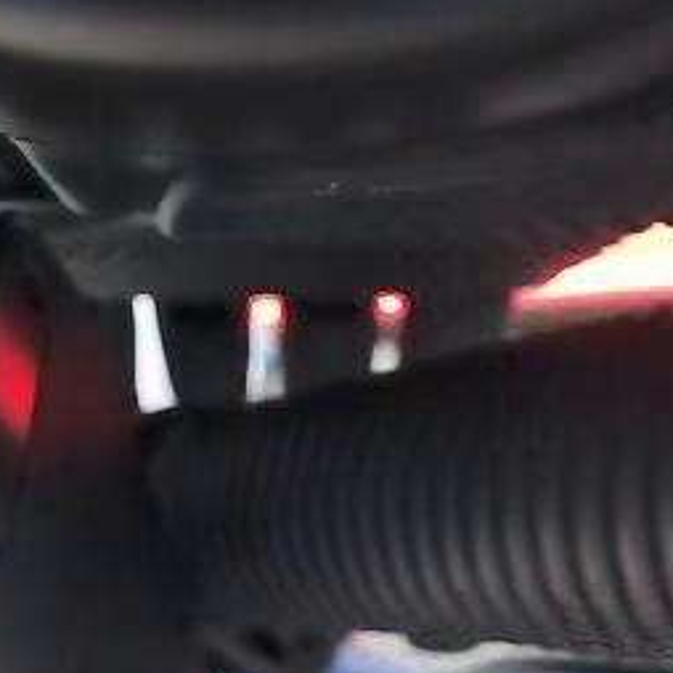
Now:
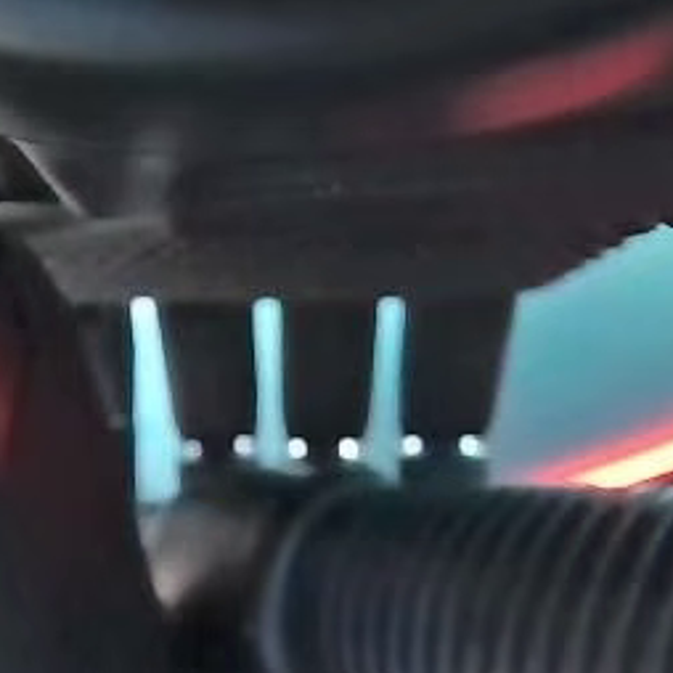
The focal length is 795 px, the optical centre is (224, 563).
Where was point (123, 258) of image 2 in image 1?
on the gripper
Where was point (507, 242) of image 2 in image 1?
on the gripper
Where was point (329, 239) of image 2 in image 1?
on the gripper
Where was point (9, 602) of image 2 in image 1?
on the gripper
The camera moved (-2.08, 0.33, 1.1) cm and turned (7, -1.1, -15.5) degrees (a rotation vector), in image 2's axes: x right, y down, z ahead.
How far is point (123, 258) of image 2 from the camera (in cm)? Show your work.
Match in image 1: it moves with the camera, so can't triangulate
Estimated depth ≈ 7.2 cm
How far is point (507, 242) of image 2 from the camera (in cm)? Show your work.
Match in image 1: it moves with the camera, so can't triangulate
Estimated depth ≈ 6.9 cm
